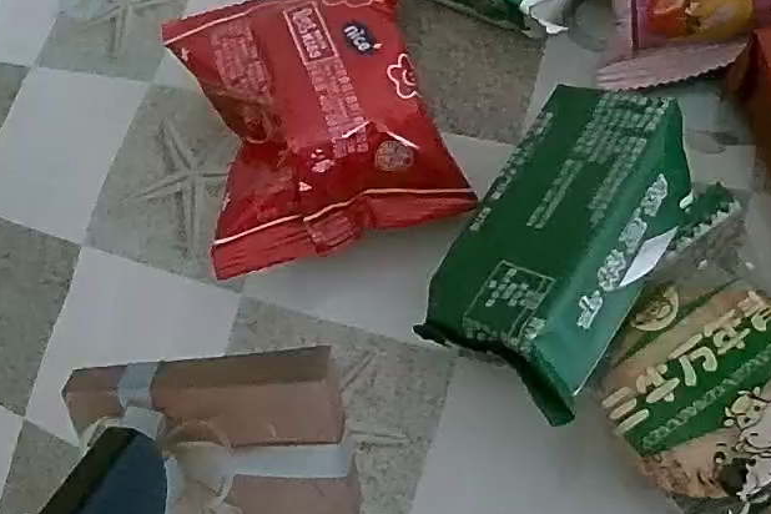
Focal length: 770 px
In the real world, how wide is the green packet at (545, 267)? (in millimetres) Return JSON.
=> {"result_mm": 43}
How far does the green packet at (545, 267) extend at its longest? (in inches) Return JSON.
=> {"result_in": 2.7}
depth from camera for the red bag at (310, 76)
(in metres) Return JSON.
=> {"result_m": 0.190}
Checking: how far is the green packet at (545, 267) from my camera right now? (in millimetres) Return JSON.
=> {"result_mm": 164}
